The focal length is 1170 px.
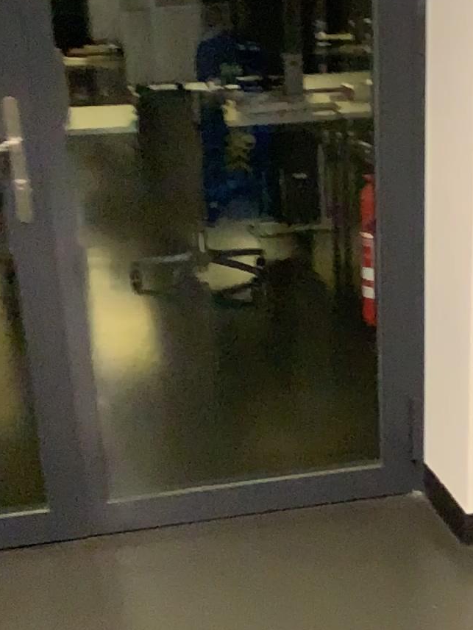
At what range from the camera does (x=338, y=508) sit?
3.10 meters

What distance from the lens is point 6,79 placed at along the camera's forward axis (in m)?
2.74

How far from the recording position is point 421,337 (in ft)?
10.0

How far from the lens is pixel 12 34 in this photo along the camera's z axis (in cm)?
271

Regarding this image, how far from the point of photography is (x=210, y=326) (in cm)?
448

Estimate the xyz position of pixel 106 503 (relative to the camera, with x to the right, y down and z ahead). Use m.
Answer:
(-0.34, 0.49, 3.07)

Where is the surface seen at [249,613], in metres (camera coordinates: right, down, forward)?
(0.03, 0.68, 2.61)

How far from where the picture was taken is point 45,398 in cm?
297

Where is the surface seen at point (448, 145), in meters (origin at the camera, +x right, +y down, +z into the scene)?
(0.52, -0.42, 2.90)

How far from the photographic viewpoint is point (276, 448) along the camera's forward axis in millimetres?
3437

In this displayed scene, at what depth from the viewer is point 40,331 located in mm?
2910

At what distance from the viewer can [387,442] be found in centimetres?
322
